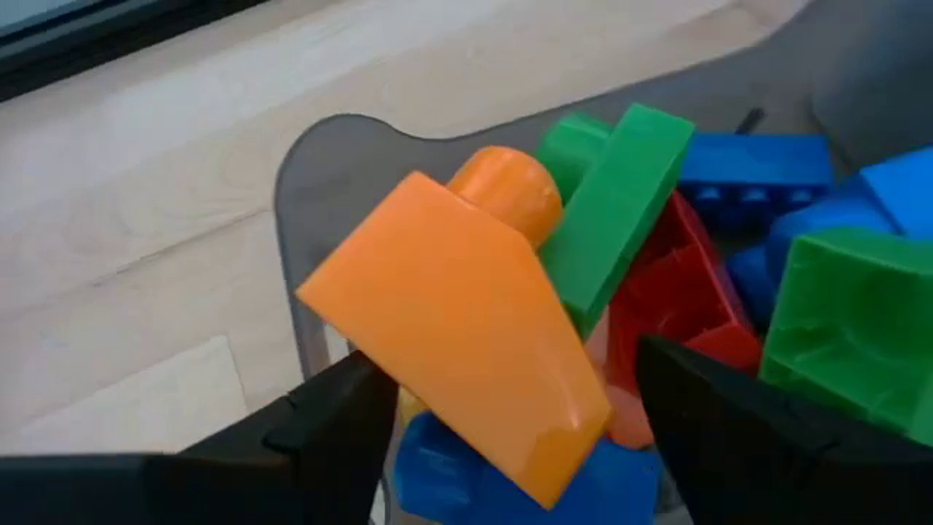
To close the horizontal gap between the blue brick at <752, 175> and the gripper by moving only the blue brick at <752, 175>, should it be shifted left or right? left
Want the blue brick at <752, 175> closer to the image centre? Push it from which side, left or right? right
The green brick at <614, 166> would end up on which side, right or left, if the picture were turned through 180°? left
